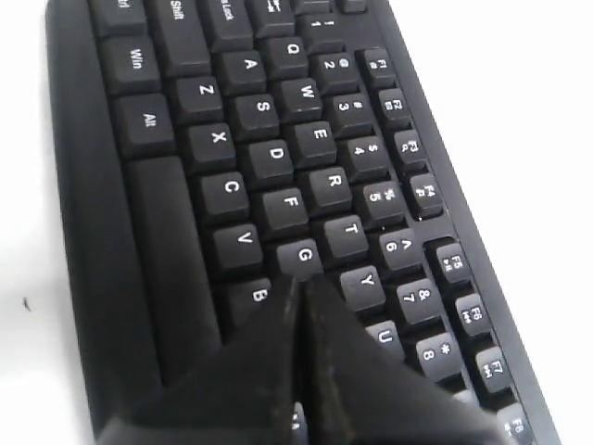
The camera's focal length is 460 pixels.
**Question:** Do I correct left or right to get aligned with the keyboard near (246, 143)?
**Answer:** left

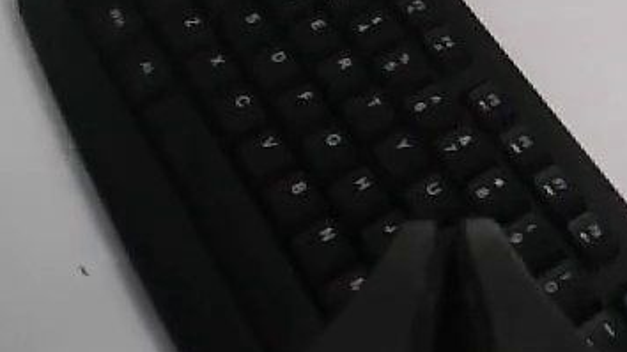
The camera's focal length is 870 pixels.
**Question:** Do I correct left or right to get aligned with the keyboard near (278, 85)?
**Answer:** left

